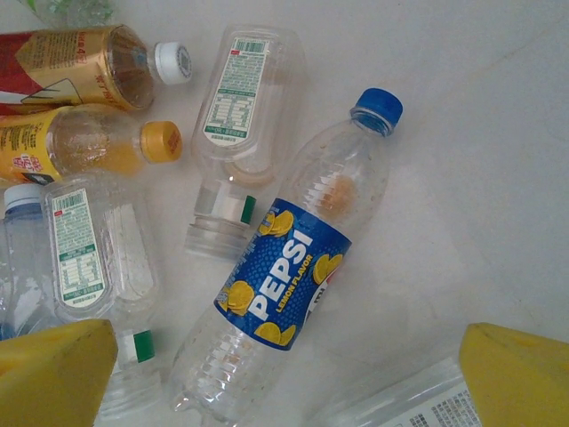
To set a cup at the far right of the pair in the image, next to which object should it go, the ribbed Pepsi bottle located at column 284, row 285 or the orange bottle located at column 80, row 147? the ribbed Pepsi bottle
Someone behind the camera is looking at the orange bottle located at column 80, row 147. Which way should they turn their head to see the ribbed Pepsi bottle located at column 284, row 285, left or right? right
